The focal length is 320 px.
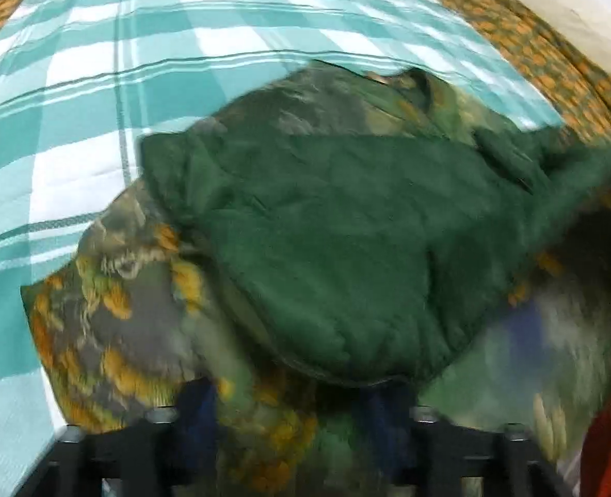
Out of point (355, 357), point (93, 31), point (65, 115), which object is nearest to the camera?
point (355, 357)

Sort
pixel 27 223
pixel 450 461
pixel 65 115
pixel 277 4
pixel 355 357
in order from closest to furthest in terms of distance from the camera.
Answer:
1. pixel 450 461
2. pixel 355 357
3. pixel 27 223
4. pixel 65 115
5. pixel 277 4

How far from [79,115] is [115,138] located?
62 mm

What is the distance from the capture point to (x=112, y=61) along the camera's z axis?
26.7 centimetres

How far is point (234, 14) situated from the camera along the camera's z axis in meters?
0.37

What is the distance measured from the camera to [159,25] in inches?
12.60

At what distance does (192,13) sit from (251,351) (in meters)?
0.47

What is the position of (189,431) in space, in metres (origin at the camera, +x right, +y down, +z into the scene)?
(-0.030, 0.046, 0.068)

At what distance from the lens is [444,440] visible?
0.203 ft

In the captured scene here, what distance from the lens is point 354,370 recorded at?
94 mm

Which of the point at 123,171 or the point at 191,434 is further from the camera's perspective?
the point at 123,171

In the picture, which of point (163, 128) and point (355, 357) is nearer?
point (355, 357)

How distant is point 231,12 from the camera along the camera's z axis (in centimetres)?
37.0

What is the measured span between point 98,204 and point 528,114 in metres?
0.73

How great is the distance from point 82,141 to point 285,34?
0.30 meters

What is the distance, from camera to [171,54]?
0.945 ft

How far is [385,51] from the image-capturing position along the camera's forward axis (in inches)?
16.20

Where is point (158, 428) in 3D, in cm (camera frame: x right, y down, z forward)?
(-3.7, 4.4, 6.4)

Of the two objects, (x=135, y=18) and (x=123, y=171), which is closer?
(x=123, y=171)

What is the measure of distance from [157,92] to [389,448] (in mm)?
314

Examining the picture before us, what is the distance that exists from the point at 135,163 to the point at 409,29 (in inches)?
24.30

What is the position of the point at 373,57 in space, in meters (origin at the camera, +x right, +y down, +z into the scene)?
(0.098, -0.270, 0.386)

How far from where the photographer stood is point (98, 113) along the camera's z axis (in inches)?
8.89
